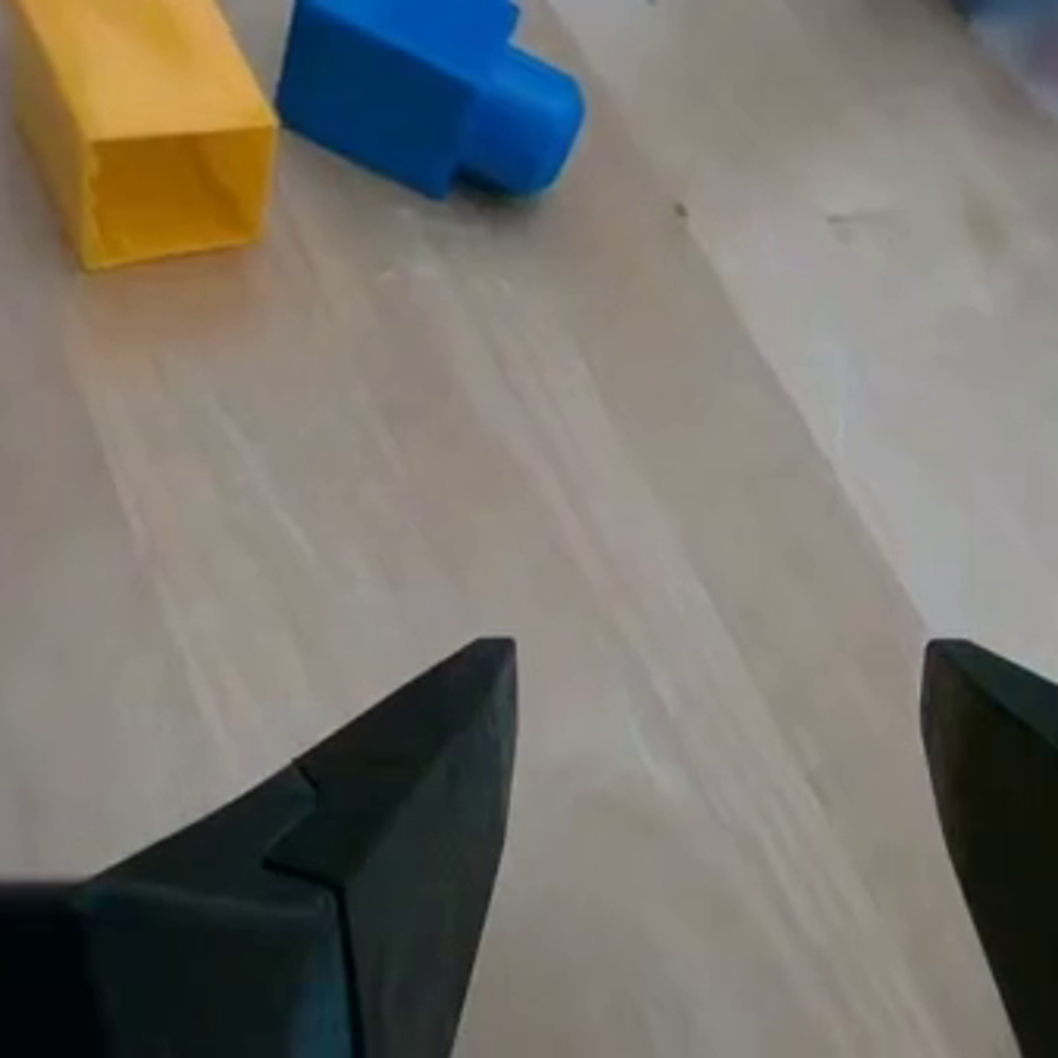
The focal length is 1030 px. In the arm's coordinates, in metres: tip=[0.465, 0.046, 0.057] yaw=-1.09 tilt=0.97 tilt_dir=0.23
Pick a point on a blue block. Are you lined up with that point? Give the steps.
Blue block: at (414, 89)
Spot straight below the gripper: (551, 825)
Offset right in the image ≈ -0.042 m
Offset up in the image ≈ 0.128 m
Image right, in the arm's axes = (cos(yaw), sin(yaw)) = (cos(-1.09), sin(-1.09)) = (0.462, -0.887)
Image up, in the arm's axes = (-sin(yaw), cos(yaw)) = (0.887, 0.462)
Move = offset right · image right + offset up · image up = -0.042 · (0.462, -0.887) + 0.128 · (0.887, 0.462) = (0.094, 0.096) m
Goal = tip + move = (0.465, 0.046) + (0.094, 0.096) = (0.559, 0.142) m
Distance to move = √(0.094² + 0.096²) = 0.134 m
Lined up (within 0.02 m)? 0.134 ≥ 0.02, so no
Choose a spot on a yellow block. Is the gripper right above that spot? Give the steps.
Yellow block: at (142, 101)
Spot straight below the gripper: (551, 825)
Offset right in the image ≈ -0.082 m
Offset up in the image ≈ 0.094 m
Image right, in the arm's axes = (cos(yaw), sin(yaw)) = (cos(-1.09), sin(-1.09)) = (0.462, -0.887)
Image up, in the arm's axes = (-sin(yaw), cos(yaw)) = (0.887, 0.462)
Move = offset right · image right + offset up · image up = -0.082 · (0.462, -0.887) + 0.094 · (0.887, 0.462) = (0.045, 0.116) m
Goal = tip + move = (0.465, 0.046) + (0.045, 0.116) = (0.510, 0.162) m
Distance to move = √(0.045² + 0.116²) = 0.124 m
Lined up (within 0.02 m)? 0.124 ≥ 0.02, so no
